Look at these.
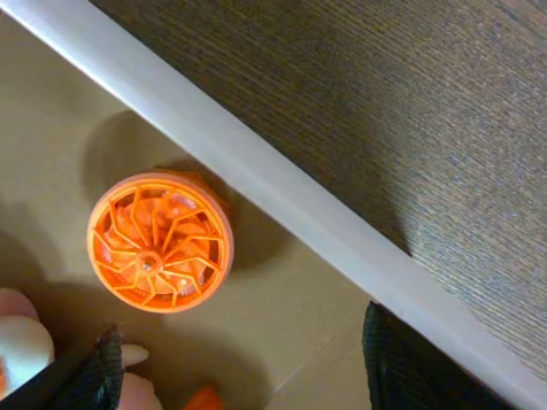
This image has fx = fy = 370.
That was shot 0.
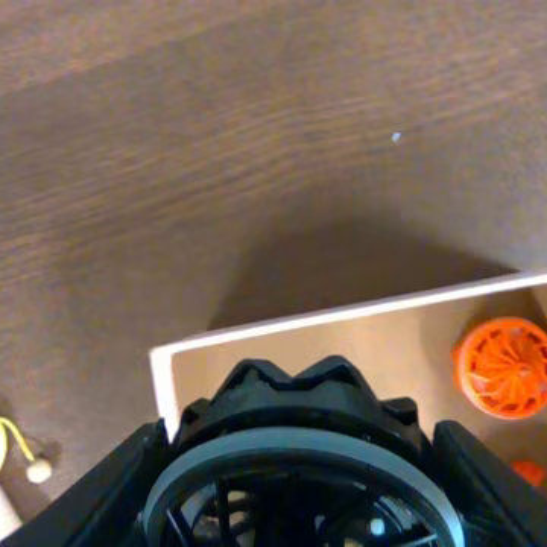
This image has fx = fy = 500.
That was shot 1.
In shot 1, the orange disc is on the right.
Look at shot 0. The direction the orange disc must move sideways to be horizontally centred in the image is right.
